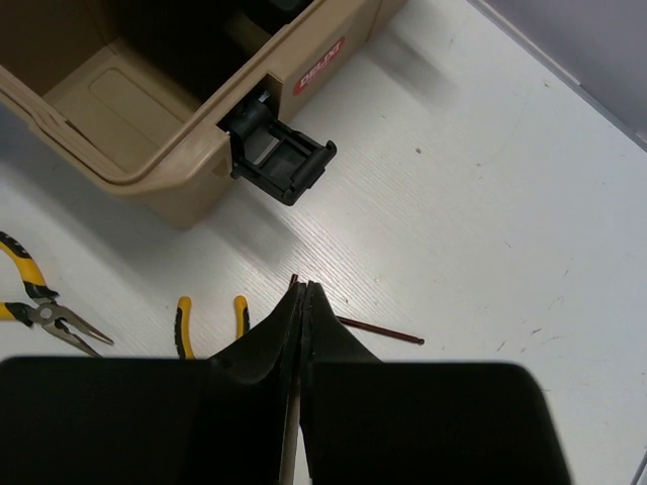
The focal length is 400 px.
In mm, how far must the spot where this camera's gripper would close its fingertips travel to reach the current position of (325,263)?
253

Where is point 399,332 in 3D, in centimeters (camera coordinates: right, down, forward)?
(7.6, 8.4, 39.6)

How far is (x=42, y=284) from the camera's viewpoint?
0.350 m

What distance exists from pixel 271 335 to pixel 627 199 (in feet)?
1.801

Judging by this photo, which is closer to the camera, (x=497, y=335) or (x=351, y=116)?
(x=497, y=335)

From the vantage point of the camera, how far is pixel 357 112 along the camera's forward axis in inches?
17.59

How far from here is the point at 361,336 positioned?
15.41 inches

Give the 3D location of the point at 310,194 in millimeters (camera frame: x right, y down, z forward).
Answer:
(-14, -57, 417)

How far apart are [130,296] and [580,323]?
0.469 meters

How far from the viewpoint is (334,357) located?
0.081 meters

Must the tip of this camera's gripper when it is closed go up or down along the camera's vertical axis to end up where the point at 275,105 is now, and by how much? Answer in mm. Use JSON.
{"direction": "up", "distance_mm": 119}

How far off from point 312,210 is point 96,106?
0.802 feet

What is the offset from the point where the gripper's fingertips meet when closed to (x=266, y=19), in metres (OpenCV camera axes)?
(-0.035, -0.180, 0.130)

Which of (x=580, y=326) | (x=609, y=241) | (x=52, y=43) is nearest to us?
(x=52, y=43)

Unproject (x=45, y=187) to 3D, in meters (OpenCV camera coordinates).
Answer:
(-0.267, -0.059, 0.376)

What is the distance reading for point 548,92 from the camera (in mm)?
495

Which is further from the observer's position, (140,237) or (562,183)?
(562,183)

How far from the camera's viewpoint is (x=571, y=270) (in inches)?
17.51

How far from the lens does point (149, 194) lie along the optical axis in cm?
23.0

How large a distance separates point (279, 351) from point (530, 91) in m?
0.533

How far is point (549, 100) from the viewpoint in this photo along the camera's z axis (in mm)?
493

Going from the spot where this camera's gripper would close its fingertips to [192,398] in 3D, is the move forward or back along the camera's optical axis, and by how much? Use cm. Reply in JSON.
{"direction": "back", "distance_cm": 11.6}

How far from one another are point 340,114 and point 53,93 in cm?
29.4

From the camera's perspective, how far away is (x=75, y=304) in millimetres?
358

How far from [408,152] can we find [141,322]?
329 millimetres

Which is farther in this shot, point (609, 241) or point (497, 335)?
point (609, 241)

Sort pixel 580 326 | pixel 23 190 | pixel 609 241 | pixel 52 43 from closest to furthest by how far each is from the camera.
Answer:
1. pixel 52 43
2. pixel 23 190
3. pixel 580 326
4. pixel 609 241
